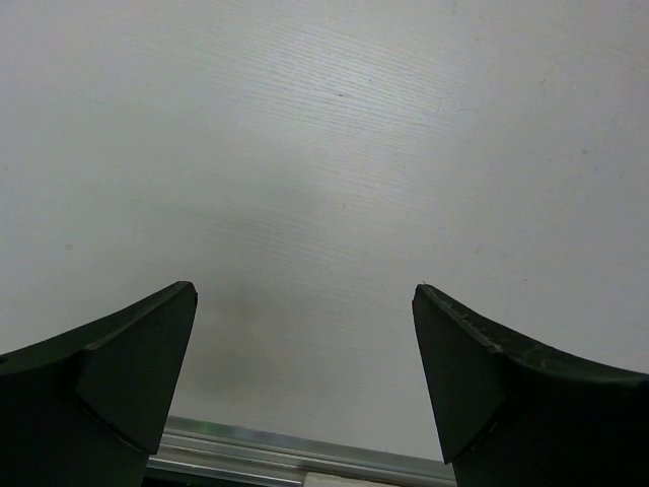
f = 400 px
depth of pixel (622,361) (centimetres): 37
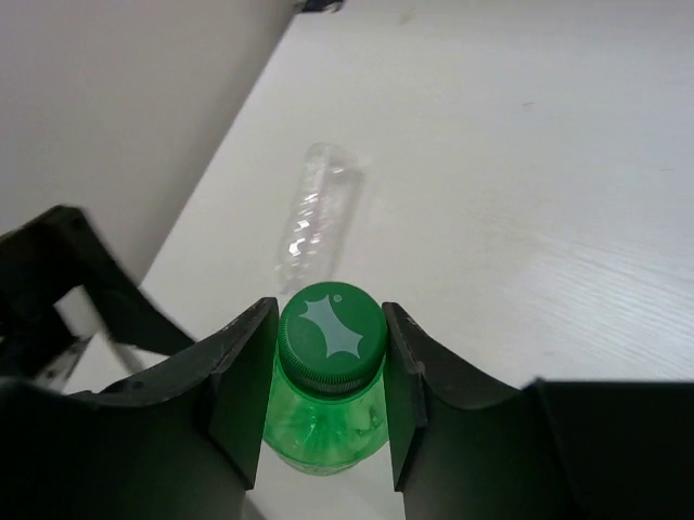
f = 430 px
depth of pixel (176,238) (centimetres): 75
